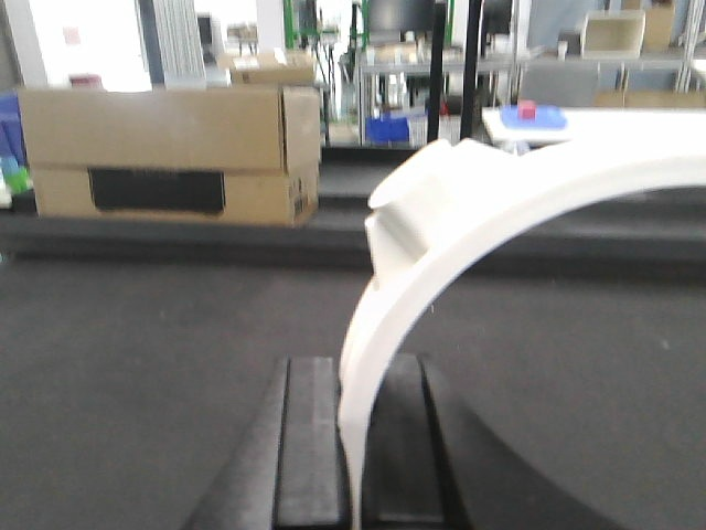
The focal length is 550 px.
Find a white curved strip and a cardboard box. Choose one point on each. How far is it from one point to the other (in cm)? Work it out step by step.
White curved strip: pixel (439, 215), depth ~ 8.5 cm
Cardboard box: pixel (226, 155), depth ~ 90.4 cm
Difference across the image ~ 26.4 cm
Depth difference = 90.4 - 8.5 = 81.9 cm
Total distance = sqrt(difference across the image**2 + depth difference**2) = sqrt(26.4**2 + 81.9**2) = 86.0 cm
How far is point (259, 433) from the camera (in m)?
0.087
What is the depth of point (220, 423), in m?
0.602
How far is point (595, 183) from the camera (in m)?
0.076
